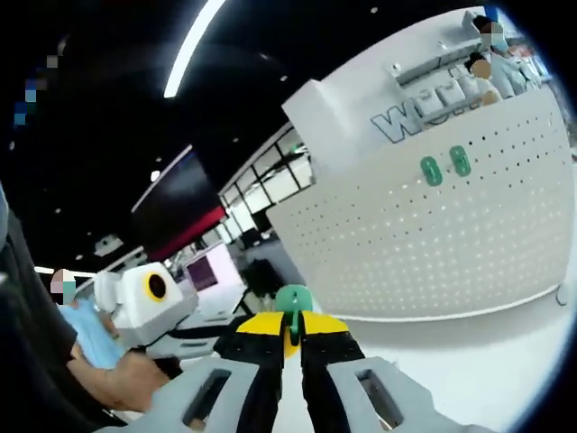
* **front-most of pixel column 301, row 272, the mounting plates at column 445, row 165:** The mounting plates at column 445, row 165
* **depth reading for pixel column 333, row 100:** 2.32 m
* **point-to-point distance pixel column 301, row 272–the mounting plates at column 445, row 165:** 0.44 m
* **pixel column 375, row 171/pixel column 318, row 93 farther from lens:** Pixel column 318, row 93
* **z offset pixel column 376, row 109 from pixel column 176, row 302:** 1.96 m
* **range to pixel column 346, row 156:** 2.48 m
